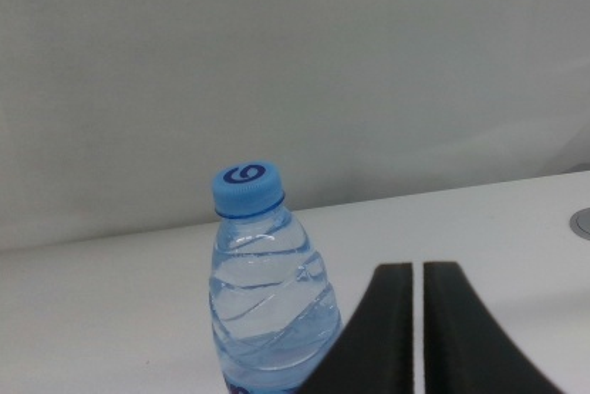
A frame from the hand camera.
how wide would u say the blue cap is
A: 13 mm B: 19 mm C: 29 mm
C

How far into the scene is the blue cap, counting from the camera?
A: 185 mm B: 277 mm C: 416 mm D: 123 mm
B

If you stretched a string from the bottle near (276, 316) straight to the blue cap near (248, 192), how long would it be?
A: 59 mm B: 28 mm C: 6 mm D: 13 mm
A

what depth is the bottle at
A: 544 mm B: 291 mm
B

